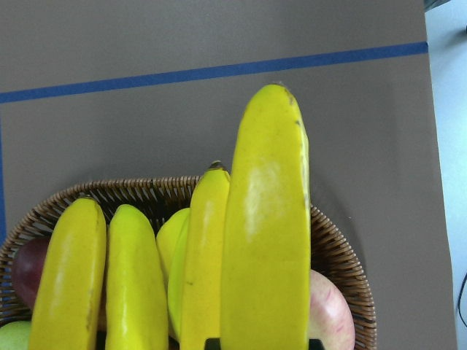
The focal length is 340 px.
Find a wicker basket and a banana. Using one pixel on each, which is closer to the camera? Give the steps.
Wicker basket: pixel (161, 196), depth ≈ 27.9 cm
Banana: pixel (265, 287), depth ≈ 10.9 cm
Depths: 10.9 < 27.9
Closer: banana
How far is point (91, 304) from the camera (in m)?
0.215
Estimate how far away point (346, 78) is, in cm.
29.6
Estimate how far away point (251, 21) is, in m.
0.305
